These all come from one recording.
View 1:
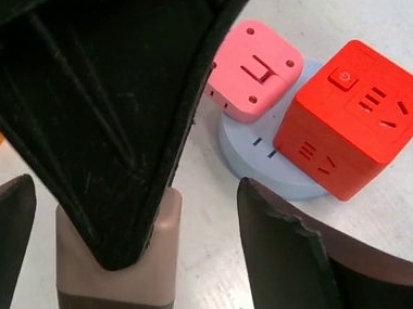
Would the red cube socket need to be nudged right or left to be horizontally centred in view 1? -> Left
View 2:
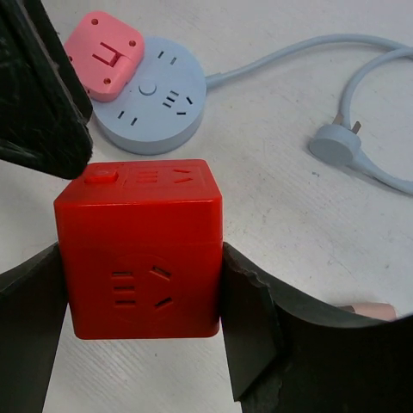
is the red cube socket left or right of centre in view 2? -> Left
